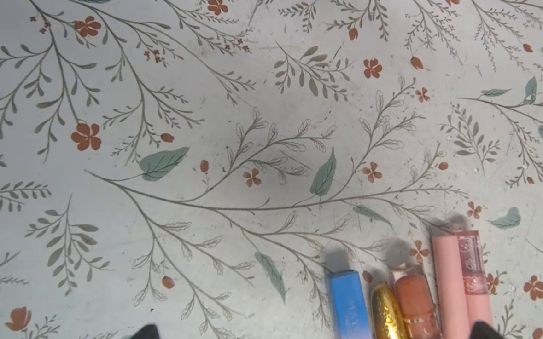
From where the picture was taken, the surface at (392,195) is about 0.219 m away.
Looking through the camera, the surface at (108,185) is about 0.215 m away.
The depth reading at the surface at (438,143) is 0.228 m.
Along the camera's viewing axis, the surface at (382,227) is 0.214 m out.
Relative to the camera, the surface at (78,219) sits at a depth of 0.211 m.
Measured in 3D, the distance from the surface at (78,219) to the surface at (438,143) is 0.254 m.
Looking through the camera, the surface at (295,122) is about 0.227 m away.
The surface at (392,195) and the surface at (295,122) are 0.087 m apart.
